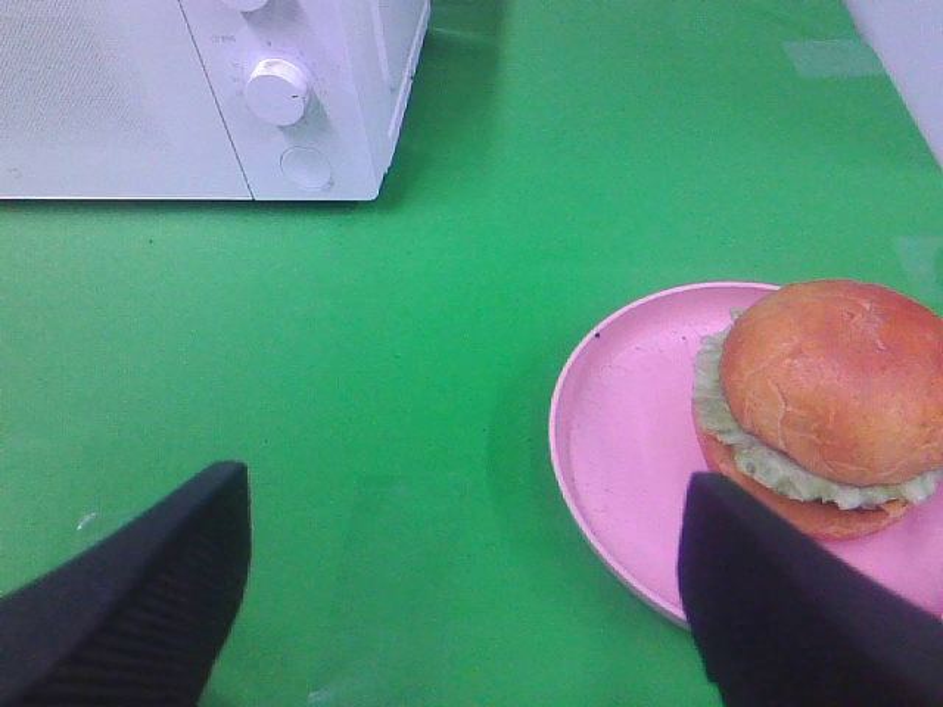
- With pixel rows counted downward from the top edge, which has the larger row number, the burger or the round button located at [276, 87]?
= the burger
- If this scene were split into depth-ordered layers for compositing, would the layer for the burger sit above the layer for the round button located at [276, 87]?
= yes
- If the column index for the burger were accidentally copied from the round button located at [276, 87], would it be too small or too large, with columns numbered left to right?
= too small
- Would the round button located at [276, 87] be right of centre in a horizontally flipped copy of this image?
= yes
- If this photo were flipped upside down, would the burger appear above the round button located at [276, 87]?
= yes
- If the gripper always grabs whichever remaining object is closest to the camera, would it grab the round button located at [276, 87] earlier than the burger?
= no
